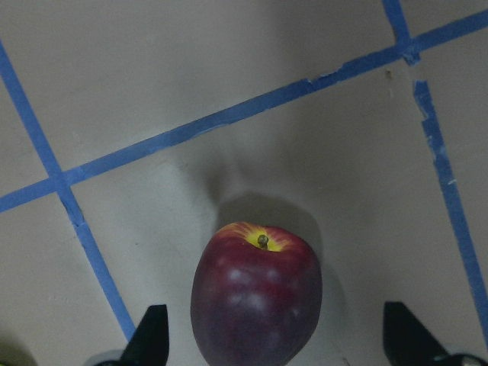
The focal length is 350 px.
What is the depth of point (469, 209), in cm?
23.3
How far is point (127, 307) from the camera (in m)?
0.251
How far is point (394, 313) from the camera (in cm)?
13.4
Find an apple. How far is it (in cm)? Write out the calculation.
Location: (256, 291)
Opposite edges: (191, 293), (321, 293)
Apparent span = 321 - 191 = 130 px
Actual span ≈ 7.3 cm
Distance = focal length * actual span / apparent span = 350 * 7.3 / 130 = 19.7 cm
